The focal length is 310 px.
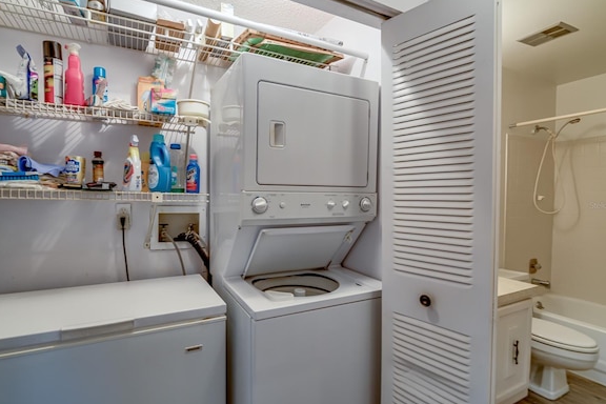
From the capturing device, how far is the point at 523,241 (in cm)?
381

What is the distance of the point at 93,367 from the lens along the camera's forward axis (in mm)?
1276

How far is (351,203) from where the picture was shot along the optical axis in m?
1.86

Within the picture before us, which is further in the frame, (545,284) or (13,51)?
(545,284)

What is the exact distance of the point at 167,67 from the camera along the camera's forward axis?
2.08 m

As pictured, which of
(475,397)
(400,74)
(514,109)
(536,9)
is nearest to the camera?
(475,397)

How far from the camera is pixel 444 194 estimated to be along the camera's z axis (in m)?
1.43

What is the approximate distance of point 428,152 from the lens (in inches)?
58.4

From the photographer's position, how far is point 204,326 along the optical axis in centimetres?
152

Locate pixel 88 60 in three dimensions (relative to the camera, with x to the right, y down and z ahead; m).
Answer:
(-1.38, -0.91, 1.92)

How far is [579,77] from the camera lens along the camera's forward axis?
151 inches

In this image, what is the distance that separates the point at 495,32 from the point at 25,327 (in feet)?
7.45

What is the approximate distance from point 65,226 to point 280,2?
210 centimetres

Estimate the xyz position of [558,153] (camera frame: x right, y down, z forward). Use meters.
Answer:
(3.24, -0.62, 4.07)

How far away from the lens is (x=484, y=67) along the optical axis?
1283 mm

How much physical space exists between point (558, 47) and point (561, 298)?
291 centimetres

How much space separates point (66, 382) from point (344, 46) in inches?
94.0

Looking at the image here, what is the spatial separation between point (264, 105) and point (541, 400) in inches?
129

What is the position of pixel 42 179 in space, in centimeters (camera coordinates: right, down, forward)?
(-139, -12, 157)

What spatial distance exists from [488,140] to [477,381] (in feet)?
3.30

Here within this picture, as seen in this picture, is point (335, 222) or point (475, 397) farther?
point (335, 222)

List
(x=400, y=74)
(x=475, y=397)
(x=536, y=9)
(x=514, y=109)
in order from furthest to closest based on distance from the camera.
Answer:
1. (x=514, y=109)
2. (x=536, y=9)
3. (x=400, y=74)
4. (x=475, y=397)

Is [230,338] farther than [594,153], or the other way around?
[594,153]
